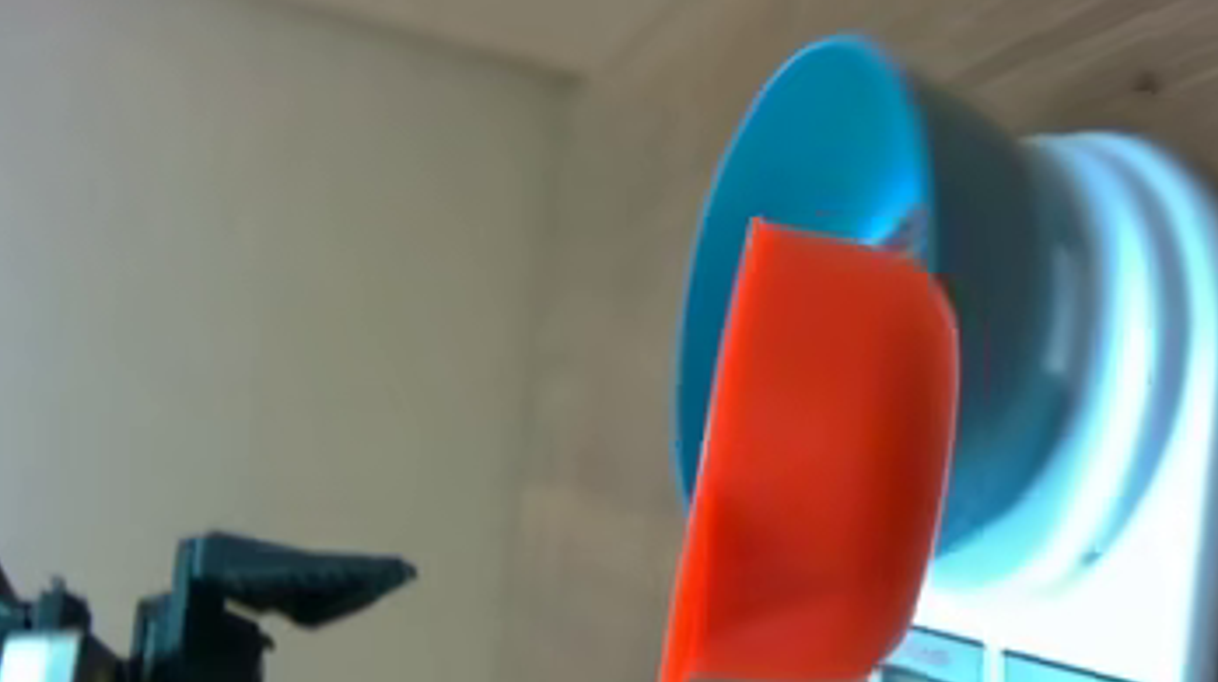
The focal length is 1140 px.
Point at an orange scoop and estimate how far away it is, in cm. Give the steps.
Pixel: (824, 463)
Edge pixels: (696, 492), (933, 537)
Apparent span = √((933 - 696)² + (537 - 492)²) = 241 px
Actual span ≈ 2.9 cm
Distance = focal length · actual span / apparent span = 1140 · 2.9 / 241 = 13.7 cm
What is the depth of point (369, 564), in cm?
42.7
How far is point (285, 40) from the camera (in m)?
0.971
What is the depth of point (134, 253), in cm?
95.1
